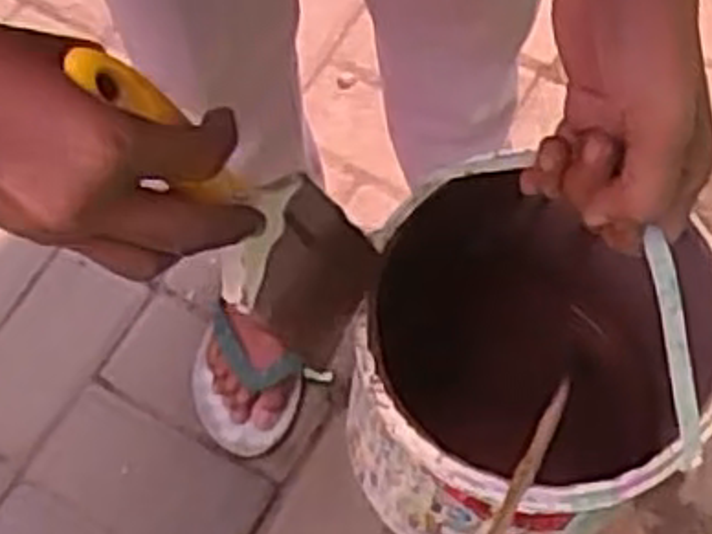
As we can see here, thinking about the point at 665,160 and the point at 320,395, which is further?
the point at 320,395

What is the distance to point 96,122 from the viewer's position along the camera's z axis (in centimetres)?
39.4

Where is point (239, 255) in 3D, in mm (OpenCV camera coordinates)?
(-47, -5, 488)

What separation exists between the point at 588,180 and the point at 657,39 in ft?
0.23

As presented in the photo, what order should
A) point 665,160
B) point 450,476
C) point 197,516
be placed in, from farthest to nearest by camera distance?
point 197,516
point 450,476
point 665,160

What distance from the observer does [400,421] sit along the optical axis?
55.1 cm

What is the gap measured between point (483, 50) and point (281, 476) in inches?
18.62

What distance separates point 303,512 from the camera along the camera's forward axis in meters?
1.13

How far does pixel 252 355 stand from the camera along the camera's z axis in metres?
1.16

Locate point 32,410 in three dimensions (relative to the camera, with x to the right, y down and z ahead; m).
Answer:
(-0.308, 0.136, 1.175)

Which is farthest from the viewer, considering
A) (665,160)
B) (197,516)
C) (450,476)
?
(197,516)

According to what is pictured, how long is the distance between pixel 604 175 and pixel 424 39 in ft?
1.46

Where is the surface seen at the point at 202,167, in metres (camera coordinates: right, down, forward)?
(-0.056, -0.036, 0.442)

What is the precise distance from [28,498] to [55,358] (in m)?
0.14

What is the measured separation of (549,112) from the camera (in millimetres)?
1355

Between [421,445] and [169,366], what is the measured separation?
26.64 inches

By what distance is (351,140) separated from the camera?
1353 millimetres

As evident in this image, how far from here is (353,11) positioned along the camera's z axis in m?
1.38

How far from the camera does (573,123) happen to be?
490mm

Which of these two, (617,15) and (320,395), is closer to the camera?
(617,15)

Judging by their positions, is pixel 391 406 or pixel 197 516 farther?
pixel 197 516

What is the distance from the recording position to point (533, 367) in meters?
0.73

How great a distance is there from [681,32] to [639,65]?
19mm
